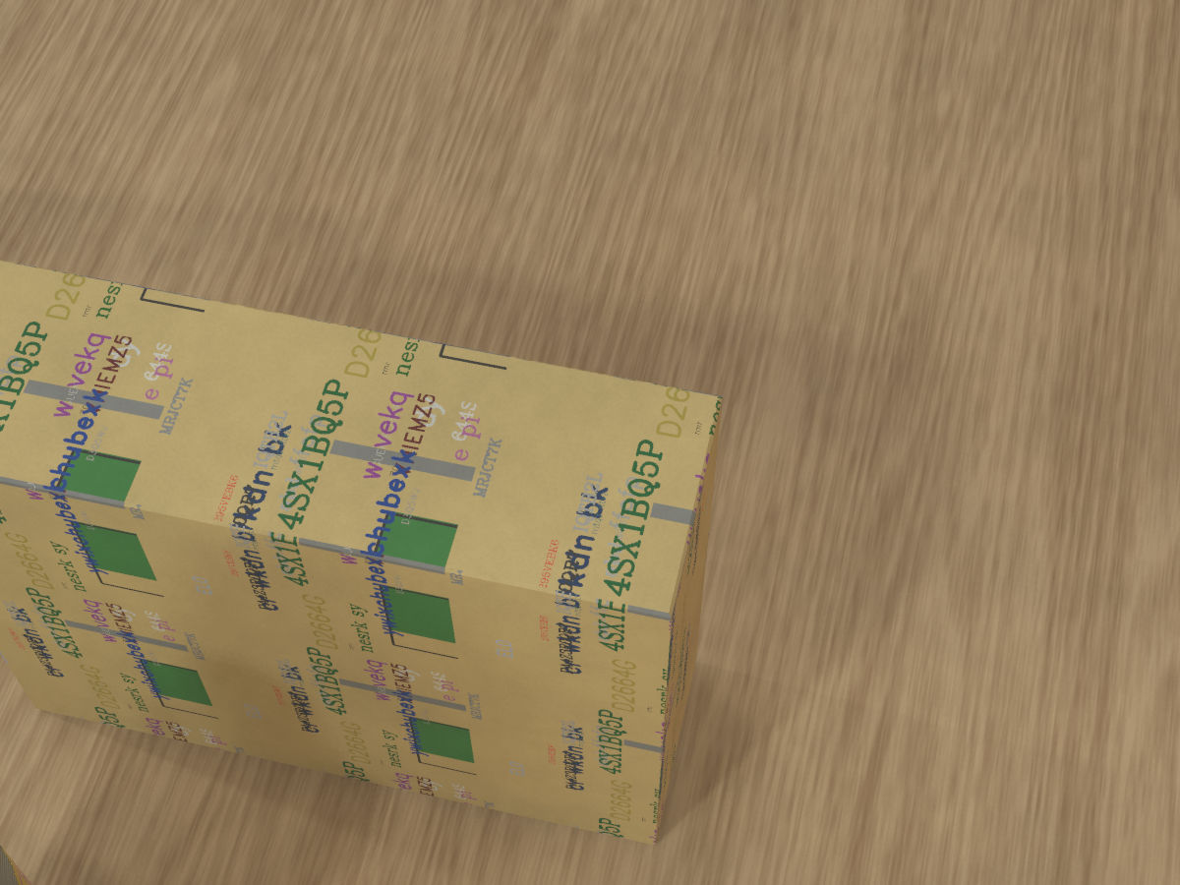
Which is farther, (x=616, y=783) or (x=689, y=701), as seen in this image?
(x=689, y=701)

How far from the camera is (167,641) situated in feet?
1.676

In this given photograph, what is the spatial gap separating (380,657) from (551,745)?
0.190 ft

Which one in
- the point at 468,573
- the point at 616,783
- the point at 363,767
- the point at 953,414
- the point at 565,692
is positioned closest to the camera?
the point at 468,573

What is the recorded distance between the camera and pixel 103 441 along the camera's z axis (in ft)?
1.486

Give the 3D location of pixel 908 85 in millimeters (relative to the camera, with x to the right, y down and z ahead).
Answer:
(125, -140, 722)

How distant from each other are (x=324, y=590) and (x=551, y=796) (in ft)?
0.402

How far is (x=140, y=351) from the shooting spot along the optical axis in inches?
18.39

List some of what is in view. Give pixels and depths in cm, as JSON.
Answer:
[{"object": "box", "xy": [351, 548], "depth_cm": 43.7}]

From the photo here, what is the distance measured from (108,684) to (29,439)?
0.400 feet

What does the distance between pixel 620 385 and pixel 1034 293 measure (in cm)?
26.2

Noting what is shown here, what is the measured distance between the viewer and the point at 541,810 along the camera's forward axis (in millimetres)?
556

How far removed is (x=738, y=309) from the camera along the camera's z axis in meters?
0.665

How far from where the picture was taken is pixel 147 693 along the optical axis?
1.801 ft

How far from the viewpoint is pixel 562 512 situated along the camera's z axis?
442 mm

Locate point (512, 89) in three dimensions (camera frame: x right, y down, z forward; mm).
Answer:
(-30, -138, 722)

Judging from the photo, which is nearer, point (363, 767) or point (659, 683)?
point (659, 683)

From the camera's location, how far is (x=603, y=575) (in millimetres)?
432
